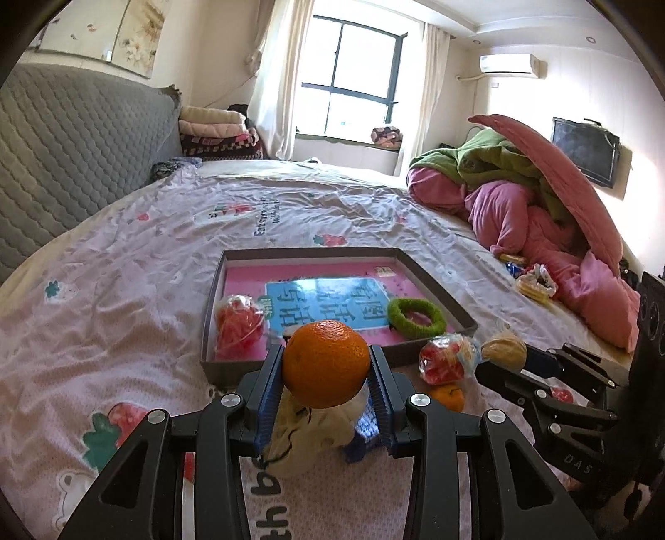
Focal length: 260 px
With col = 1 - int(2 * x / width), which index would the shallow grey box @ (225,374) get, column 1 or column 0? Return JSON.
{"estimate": "column 1"}

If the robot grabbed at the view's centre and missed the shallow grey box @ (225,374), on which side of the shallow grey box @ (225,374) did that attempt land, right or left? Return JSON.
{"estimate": "right"}

